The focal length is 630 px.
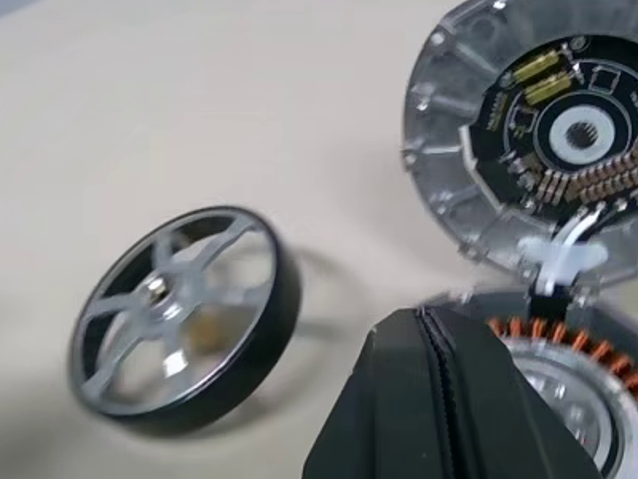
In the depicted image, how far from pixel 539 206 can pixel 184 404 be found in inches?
4.47

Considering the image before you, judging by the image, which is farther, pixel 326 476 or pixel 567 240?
pixel 567 240

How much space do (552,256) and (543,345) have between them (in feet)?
0.08

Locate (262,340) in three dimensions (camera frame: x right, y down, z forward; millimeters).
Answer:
(-16, 29, 183)

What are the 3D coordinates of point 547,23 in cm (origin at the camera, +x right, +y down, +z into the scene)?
(5.2, -4.9, 14.3)

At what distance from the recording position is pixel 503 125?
0.538 ft

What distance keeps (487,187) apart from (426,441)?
0.12 metres

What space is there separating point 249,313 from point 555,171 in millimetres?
97

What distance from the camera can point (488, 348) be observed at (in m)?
0.08

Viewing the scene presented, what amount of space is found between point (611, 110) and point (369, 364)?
0.11m

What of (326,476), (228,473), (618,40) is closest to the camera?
(326,476)

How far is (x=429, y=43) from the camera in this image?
0.507 ft

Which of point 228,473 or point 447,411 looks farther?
point 228,473

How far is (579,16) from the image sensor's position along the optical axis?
0.458 ft

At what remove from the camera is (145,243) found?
23.2 cm

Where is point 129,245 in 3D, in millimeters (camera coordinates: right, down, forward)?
(-81, 3, 276)

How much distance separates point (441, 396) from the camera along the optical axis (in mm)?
70

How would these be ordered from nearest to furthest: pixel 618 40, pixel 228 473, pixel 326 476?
pixel 326 476 → pixel 618 40 → pixel 228 473

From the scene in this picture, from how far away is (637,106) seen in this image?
149 millimetres

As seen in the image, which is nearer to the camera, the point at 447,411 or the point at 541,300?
the point at 447,411

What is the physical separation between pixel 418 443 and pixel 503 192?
0.401ft

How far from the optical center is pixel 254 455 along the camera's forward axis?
18.8 centimetres

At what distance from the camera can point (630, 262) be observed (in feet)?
0.55
